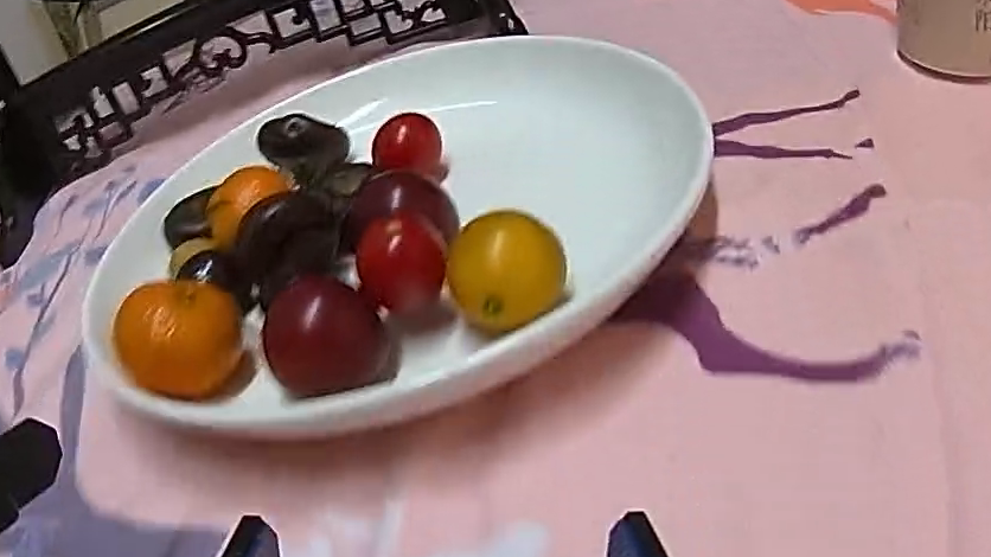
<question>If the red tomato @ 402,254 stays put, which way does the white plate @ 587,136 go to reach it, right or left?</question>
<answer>left</answer>
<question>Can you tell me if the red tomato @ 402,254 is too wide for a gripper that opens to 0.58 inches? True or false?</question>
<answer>true</answer>
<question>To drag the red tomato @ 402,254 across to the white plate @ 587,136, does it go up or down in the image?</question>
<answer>up</answer>
